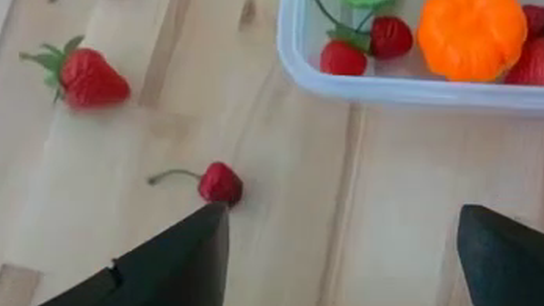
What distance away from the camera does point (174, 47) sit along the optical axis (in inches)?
11.56

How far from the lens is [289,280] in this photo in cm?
25.6

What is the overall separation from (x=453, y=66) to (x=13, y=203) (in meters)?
0.241

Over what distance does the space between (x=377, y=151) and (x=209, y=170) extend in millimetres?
88

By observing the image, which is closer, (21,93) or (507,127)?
(507,127)

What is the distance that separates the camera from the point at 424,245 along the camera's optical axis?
0.253 metres

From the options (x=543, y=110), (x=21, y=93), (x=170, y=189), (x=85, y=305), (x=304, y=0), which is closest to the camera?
(x=85, y=305)

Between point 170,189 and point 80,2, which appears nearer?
point 170,189

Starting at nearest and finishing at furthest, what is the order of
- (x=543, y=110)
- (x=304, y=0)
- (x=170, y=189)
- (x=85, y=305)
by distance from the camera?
(x=85, y=305), (x=543, y=110), (x=304, y=0), (x=170, y=189)

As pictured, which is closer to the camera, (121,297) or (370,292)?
(121,297)

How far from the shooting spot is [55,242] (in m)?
0.273

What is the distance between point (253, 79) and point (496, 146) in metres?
0.136

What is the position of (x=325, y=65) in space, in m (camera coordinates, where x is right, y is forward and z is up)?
(0.028, 0.263, 0.046)

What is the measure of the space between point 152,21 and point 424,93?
171 millimetres

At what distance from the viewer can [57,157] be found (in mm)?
284

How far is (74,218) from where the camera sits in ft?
0.902

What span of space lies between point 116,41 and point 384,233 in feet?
0.610

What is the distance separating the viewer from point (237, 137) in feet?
0.908

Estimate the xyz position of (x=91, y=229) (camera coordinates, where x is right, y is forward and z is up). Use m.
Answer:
(-0.094, 0.273, -0.040)

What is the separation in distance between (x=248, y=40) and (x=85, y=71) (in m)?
0.089

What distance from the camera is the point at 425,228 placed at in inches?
10.03

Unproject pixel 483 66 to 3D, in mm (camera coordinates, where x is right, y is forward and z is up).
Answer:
(102, 237, 41)

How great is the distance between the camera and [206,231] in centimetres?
9.1
